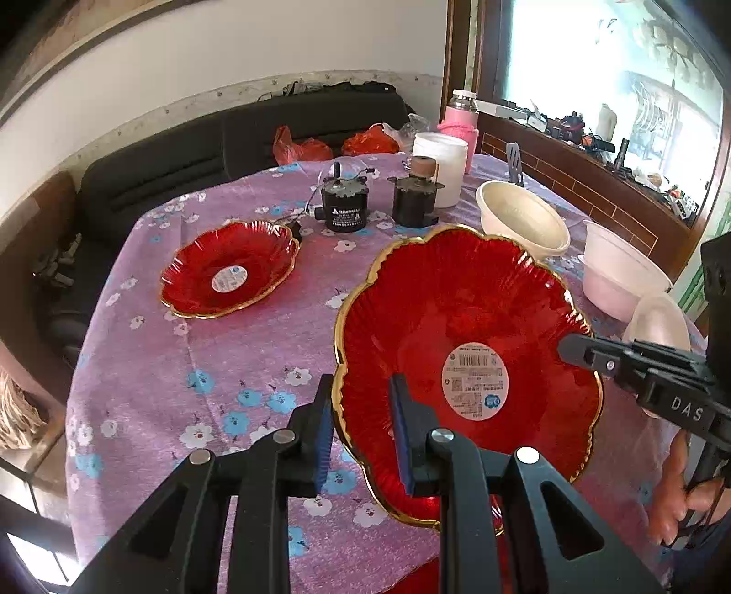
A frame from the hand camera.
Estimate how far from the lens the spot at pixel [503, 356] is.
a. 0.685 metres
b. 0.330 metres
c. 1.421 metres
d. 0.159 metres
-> d
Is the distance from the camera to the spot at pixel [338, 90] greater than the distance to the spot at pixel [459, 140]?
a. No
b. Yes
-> b
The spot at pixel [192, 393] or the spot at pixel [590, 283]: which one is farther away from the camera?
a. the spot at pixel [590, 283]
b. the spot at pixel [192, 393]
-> a
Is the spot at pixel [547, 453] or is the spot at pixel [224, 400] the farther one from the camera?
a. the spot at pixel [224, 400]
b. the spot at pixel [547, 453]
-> a
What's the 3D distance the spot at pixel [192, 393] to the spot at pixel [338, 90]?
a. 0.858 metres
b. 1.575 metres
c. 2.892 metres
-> b
